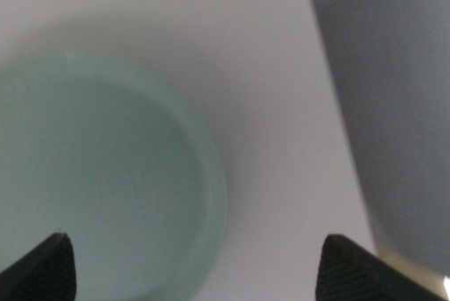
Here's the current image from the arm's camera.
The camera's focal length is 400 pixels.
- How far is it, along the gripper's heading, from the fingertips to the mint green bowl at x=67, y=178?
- 5 inches
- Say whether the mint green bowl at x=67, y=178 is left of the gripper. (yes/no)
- Yes
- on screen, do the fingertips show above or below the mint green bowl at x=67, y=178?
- Below
